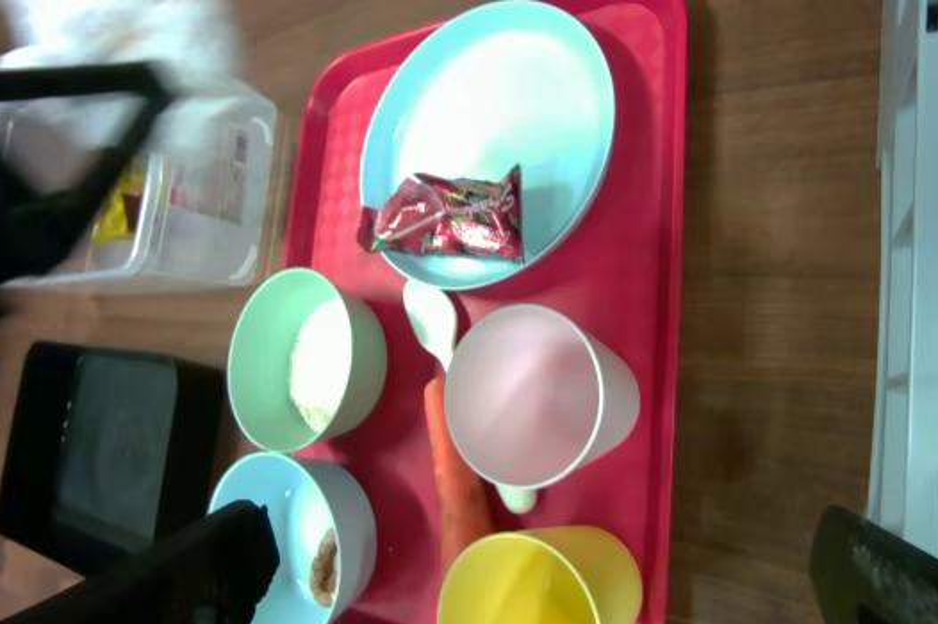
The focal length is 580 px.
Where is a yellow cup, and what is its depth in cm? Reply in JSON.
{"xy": [539, 585], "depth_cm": 29.6}
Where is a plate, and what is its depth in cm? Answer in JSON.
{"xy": [496, 100], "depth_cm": 37.5}
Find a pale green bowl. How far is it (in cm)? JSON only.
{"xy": [289, 295], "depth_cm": 41.2}
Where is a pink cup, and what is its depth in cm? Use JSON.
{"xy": [544, 398], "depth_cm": 30.9}
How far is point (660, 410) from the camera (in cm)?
29.0
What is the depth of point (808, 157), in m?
0.283
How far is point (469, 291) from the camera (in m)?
0.365
